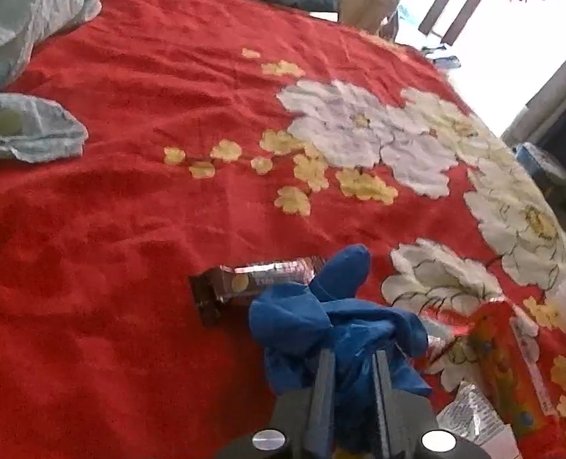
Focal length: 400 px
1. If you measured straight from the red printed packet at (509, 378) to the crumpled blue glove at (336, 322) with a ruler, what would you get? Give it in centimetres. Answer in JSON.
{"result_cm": 9.7}
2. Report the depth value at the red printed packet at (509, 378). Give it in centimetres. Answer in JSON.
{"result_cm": 15.7}
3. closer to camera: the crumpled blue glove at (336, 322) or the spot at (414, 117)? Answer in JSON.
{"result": "crumpled blue glove at (336, 322)"}
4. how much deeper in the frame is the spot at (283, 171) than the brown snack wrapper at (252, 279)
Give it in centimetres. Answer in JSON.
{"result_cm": 8.4}
